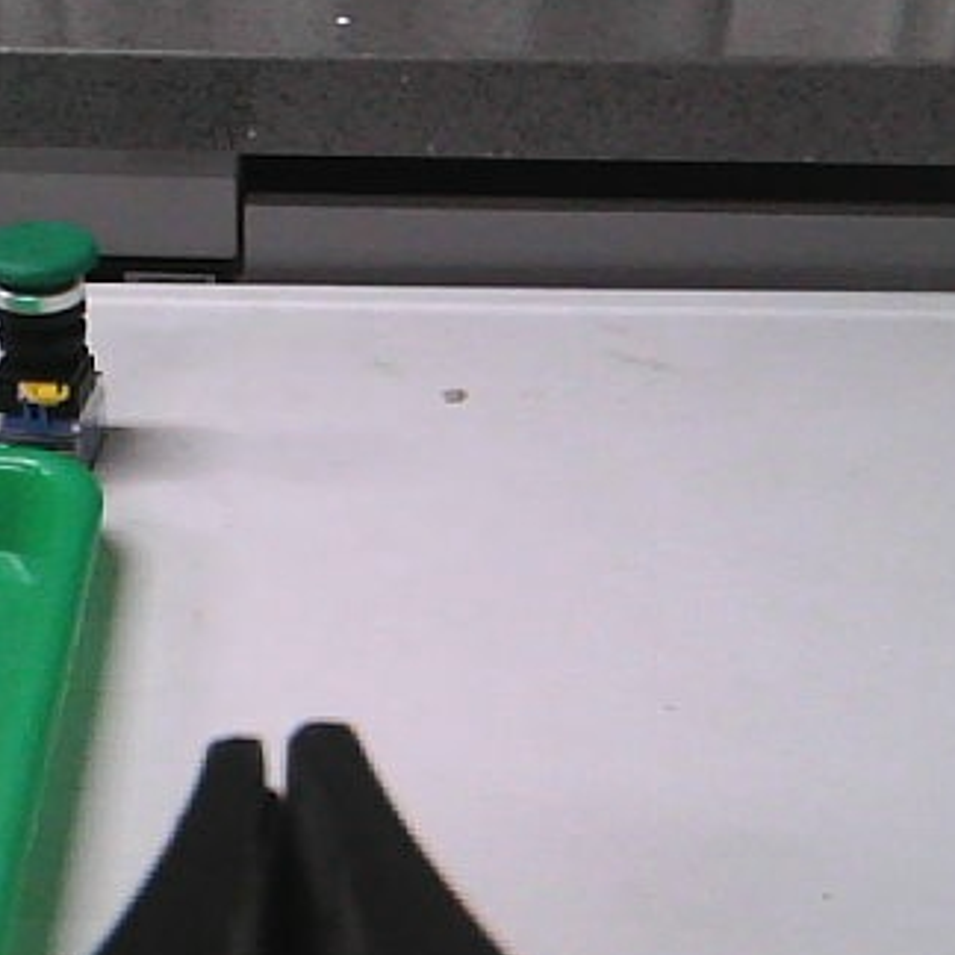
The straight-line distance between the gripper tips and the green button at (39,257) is 34.2 cm.
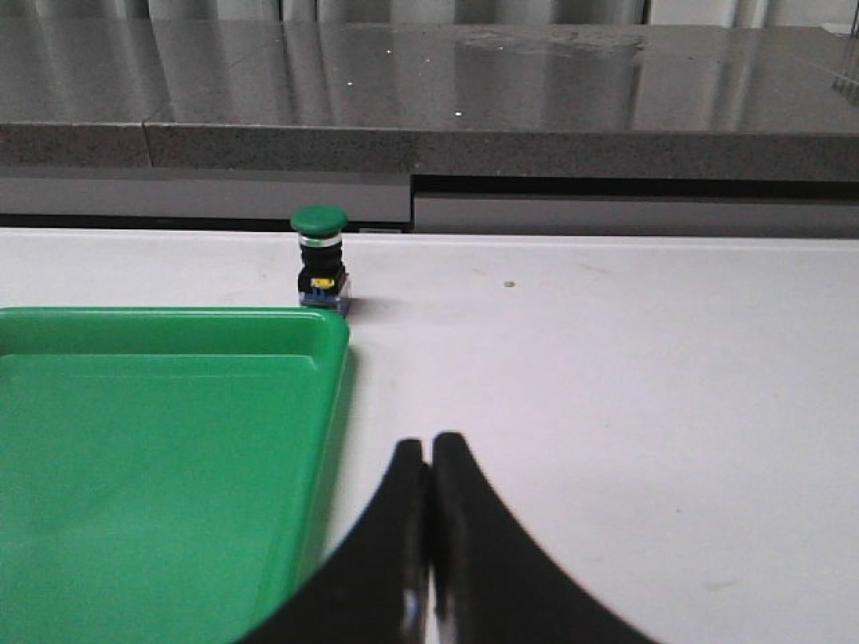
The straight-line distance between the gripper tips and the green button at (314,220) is 34.5 cm.
